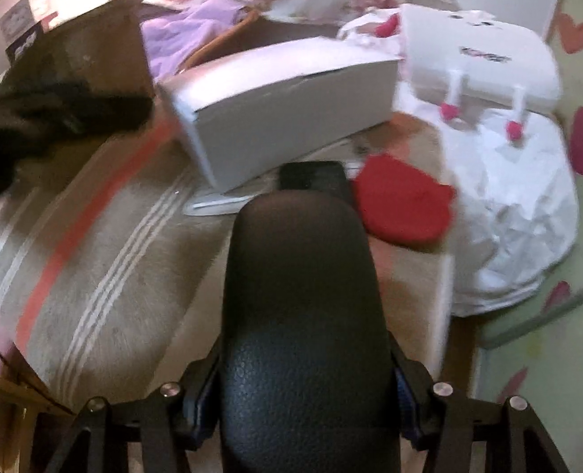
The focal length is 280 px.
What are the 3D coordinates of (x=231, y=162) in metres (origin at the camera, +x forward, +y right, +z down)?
(0.229, -0.052, -0.065)

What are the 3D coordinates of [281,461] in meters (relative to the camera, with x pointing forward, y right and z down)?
(0.059, -0.004, 0.064)

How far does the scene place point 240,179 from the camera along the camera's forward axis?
0.813 feet

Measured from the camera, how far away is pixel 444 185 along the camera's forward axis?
9.25 inches

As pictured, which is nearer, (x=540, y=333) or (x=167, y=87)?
(x=167, y=87)

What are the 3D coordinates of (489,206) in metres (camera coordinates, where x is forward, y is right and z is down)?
(0.420, 0.372, -0.066)

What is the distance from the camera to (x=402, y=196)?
22.5 centimetres

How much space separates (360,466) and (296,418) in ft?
0.087

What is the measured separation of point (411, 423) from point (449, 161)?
1.583ft

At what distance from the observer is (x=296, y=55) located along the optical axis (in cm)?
25.5

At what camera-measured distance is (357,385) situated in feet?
0.248

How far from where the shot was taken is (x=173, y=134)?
12.71 inches

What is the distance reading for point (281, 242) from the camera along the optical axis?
0.108 m

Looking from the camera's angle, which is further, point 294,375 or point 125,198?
point 125,198

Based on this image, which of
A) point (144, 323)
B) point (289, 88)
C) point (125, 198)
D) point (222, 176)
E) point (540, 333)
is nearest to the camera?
point (144, 323)

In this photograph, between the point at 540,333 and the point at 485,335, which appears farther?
the point at 485,335

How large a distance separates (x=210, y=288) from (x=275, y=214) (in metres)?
0.108

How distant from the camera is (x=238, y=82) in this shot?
0.681ft

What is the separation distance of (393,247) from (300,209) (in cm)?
12.3

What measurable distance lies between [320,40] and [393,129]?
0.166m

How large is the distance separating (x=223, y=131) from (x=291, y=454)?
0.210 metres

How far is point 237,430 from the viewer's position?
6.7 cm

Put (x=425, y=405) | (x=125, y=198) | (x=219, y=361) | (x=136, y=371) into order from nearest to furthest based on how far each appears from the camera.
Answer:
(x=425, y=405)
(x=219, y=361)
(x=136, y=371)
(x=125, y=198)
